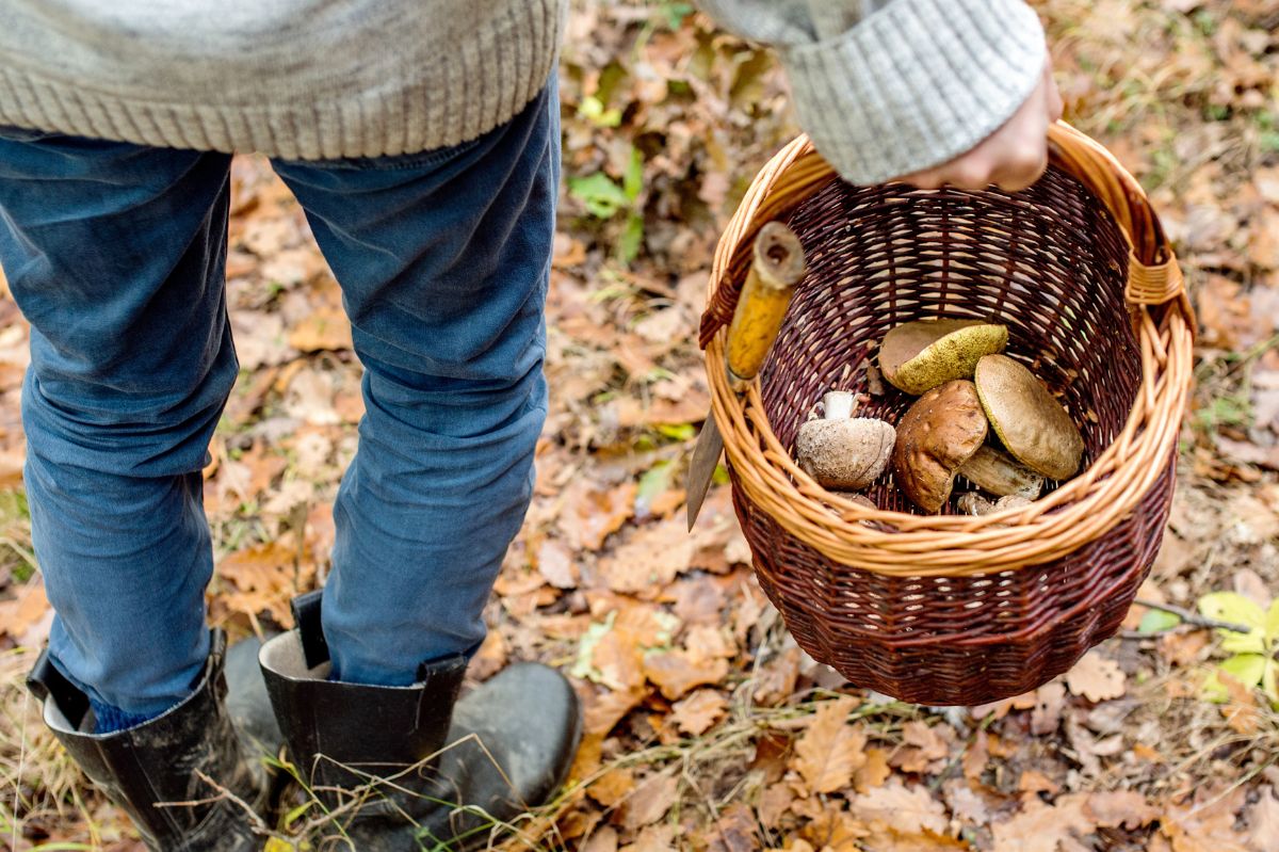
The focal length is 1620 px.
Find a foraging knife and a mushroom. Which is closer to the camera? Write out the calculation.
Foraging knife: at (748, 339), depth ≈ 98.5 cm
Mushroom: at (938, 441), depth ≈ 116.9 cm
Compare the depths: 98.5 < 116.9
Closer to the camera: foraging knife
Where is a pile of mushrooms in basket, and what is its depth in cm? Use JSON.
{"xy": [946, 424], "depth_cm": 116.9}
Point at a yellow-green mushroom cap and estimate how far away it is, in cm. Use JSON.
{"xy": [1029, 418], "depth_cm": 115.9}
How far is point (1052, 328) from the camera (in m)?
1.234
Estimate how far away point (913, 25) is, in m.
0.815
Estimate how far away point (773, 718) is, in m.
1.306
